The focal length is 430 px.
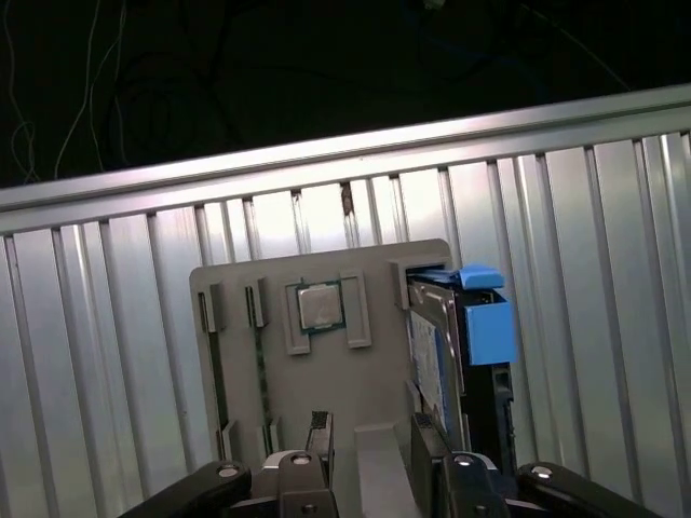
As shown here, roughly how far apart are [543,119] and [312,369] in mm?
274

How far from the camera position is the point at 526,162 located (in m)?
0.34

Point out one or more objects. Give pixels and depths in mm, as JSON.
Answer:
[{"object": "disk", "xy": [445, 362], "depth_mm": 213}, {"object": "grey fixture plate", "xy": [373, 270], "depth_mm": 338}]

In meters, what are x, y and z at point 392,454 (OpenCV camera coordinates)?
(0.033, 0.132, 0.295)

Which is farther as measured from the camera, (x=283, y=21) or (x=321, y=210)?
(x=283, y=21)

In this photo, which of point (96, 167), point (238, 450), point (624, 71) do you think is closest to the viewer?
point (238, 450)

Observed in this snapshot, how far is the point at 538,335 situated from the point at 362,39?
0.94 metres

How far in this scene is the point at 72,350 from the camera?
0.35 meters

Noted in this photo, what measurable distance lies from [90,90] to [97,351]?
1021mm

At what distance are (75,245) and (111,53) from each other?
3.219 ft

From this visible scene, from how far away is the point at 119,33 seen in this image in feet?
3.54

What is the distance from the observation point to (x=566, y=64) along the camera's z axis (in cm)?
102.6

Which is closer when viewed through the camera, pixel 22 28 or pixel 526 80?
pixel 526 80

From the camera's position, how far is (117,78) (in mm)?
1078

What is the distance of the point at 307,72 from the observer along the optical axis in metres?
1.05

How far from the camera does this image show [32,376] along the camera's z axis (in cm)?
34.7

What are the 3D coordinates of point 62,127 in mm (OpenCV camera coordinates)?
(-755, -365, 1123)

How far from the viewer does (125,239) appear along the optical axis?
0.35m
